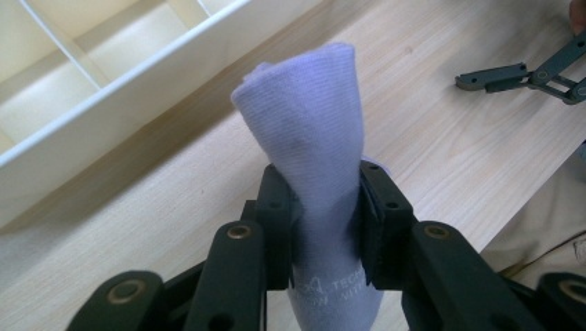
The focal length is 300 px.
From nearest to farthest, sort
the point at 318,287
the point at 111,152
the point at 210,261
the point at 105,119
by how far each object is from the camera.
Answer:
1. the point at 210,261
2. the point at 318,287
3. the point at 105,119
4. the point at 111,152

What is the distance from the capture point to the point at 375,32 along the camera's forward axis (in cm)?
21.2

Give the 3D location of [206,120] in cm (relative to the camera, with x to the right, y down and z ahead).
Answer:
(-5.3, -2.7, 18.2)

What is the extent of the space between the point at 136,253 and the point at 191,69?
109mm

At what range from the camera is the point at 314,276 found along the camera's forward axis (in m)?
0.091

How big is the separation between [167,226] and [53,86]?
0.099m

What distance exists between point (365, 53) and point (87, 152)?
0.584 feet

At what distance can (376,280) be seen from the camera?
82mm

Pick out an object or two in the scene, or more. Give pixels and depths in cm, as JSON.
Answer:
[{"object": "rolled lilac sock", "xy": [308, 124], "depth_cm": 7.6}]

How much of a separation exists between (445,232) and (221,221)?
0.456 ft

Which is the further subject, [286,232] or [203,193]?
[203,193]

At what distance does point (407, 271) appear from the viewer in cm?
7.5

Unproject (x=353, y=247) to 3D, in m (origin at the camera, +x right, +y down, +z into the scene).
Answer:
(0.018, 0.025, 0.092)

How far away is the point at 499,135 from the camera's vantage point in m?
0.234

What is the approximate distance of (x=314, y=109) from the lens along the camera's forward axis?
0.245 ft

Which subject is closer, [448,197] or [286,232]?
[286,232]

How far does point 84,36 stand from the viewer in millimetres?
167

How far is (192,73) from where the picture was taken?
0.473 feet
